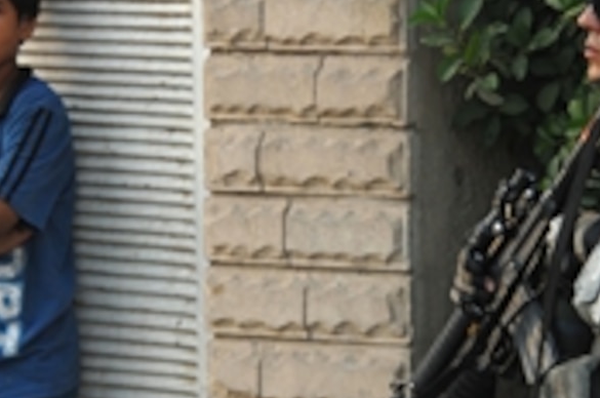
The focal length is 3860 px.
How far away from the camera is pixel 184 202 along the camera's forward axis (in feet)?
31.3

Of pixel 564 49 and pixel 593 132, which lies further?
pixel 564 49

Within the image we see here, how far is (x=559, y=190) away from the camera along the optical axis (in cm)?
740

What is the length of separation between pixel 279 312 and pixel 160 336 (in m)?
0.74

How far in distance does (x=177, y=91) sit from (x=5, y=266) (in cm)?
60

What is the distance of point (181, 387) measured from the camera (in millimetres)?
9620

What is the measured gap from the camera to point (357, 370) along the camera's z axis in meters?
8.81

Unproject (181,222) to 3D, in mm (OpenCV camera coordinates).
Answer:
(-294, 57, 9552)

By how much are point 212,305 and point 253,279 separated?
14 centimetres

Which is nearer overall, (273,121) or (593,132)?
(593,132)

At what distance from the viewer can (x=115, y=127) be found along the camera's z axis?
9.64 meters

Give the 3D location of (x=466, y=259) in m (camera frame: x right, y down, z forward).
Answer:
(0.33, 0.12, 7.57)

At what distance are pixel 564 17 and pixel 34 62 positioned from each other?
69.9 inches

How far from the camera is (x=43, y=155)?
940 centimetres

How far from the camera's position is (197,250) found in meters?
9.52

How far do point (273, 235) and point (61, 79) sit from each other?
1.03 metres

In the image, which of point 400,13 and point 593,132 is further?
point 400,13

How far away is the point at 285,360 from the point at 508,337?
1.39 m

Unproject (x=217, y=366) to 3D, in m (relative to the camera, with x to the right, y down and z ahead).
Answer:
(-0.19, 0.39, 9.09)

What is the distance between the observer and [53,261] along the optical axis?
9.49 m

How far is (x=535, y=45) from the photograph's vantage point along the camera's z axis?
28.3ft
